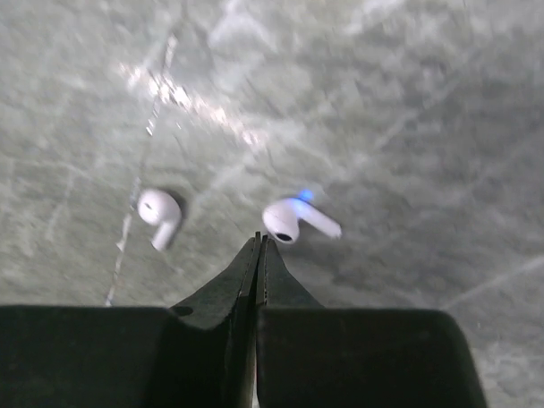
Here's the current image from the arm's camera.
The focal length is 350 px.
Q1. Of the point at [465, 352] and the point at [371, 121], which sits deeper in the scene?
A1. the point at [371, 121]

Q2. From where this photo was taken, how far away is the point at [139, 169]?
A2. about 158 mm

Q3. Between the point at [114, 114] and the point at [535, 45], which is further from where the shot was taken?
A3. the point at [114, 114]

